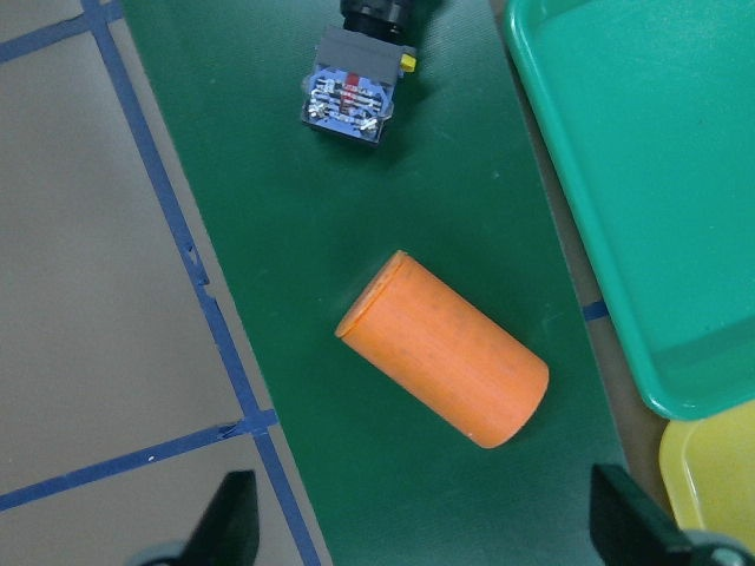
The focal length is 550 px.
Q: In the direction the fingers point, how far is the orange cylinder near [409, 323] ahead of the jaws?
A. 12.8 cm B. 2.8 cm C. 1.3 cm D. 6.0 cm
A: D
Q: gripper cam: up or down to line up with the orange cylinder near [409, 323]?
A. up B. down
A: A
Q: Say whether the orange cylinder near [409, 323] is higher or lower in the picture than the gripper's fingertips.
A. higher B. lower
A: A
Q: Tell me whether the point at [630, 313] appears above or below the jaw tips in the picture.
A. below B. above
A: B
